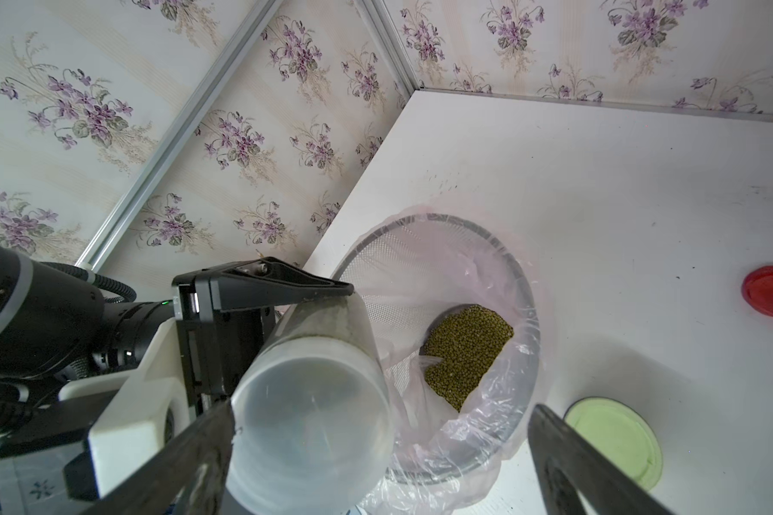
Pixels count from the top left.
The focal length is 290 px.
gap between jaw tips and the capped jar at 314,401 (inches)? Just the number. 1.1
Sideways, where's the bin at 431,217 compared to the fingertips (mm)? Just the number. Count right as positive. +53
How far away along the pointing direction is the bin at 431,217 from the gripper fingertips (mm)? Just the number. 225
